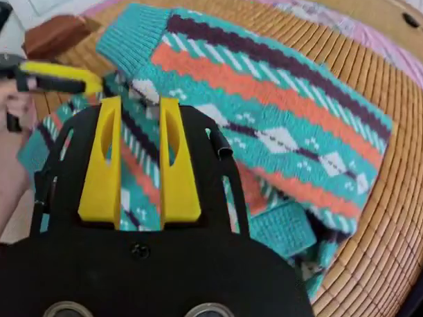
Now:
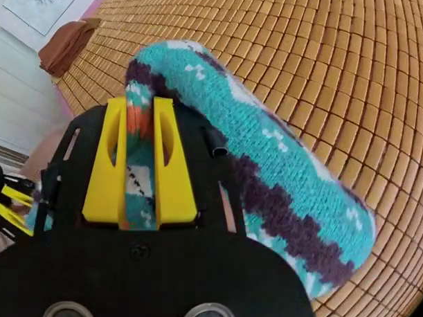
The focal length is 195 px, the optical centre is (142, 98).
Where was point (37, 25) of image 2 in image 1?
[36, 2]
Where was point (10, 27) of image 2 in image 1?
out of view
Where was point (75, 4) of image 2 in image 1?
out of view
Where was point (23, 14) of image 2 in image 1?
out of view
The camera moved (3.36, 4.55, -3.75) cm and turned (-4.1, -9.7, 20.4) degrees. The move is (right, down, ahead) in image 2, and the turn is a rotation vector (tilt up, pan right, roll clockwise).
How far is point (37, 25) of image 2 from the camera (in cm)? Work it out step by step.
Same point in image 1: (36, 2)
Lens distortion: too large to triangulate
Depth ≈ 101.8 cm
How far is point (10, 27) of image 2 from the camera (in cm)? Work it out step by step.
Same point in image 1: out of view, so can't triangulate
Depth ≈ 94.7 cm
